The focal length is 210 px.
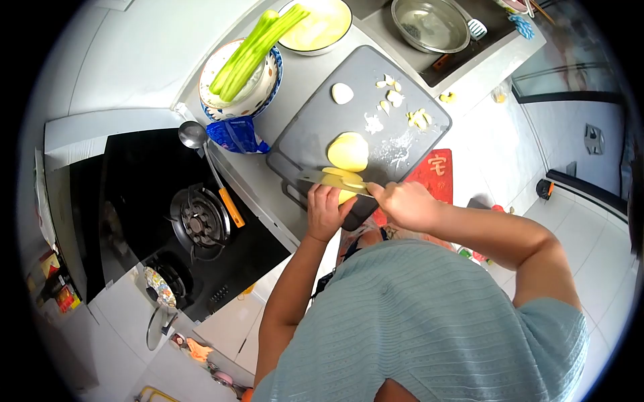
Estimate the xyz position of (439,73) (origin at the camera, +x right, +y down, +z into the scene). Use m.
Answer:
(0.365, -0.454, 0.513)

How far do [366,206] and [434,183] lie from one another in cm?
97.7

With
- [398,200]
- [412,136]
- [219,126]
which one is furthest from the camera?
[412,136]

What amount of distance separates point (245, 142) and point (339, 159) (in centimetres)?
21.7

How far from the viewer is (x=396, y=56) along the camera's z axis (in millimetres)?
376

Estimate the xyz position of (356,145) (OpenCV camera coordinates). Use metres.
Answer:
(0.054, -0.135, 0.426)

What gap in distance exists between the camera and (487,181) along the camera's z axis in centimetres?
116.1

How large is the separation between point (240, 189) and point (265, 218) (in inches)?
4.32

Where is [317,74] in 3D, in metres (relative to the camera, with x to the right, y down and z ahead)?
(-0.034, -0.311, 0.406)

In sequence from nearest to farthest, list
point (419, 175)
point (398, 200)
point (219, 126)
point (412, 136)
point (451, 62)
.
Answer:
point (398, 200)
point (219, 126)
point (412, 136)
point (451, 62)
point (419, 175)

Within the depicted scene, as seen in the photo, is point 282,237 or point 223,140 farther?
point 282,237

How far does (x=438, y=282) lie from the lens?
210 millimetres

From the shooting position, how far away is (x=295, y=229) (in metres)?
0.553

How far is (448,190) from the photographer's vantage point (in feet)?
4.078

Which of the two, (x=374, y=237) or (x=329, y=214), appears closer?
(x=329, y=214)

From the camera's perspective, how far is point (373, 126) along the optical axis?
427mm

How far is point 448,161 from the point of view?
3.867 feet

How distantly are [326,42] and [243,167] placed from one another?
0.377 m

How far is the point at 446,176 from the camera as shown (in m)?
1.212

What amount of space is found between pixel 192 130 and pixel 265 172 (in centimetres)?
24.6

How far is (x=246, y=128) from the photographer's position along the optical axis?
38.0cm

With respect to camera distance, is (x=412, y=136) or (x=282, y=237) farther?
(x=282, y=237)

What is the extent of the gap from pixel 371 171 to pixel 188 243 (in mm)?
629
